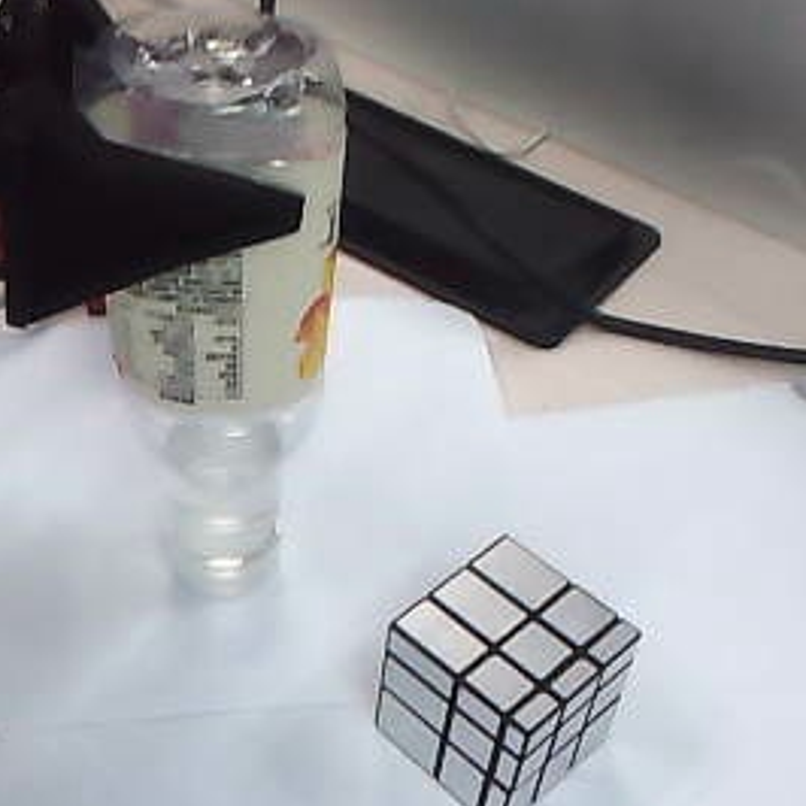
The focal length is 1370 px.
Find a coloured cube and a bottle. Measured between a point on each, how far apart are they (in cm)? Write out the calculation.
Coloured cube: at (501, 677), depth ≈ 41.6 cm
Bottle: at (219, 337), depth ≈ 38.1 cm
Offset across the image ≈ 12.7 cm
Depth offset = 41.6 - 38.1 = 3.5 cm
Distance = √(offset across the image² + depth offset²) = √(12.7² + 3.5²) = 13.2 cm
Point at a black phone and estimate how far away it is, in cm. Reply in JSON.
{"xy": [449, 216], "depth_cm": 65.3}
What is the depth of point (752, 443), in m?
0.57
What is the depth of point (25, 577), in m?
0.51
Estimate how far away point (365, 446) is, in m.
0.56
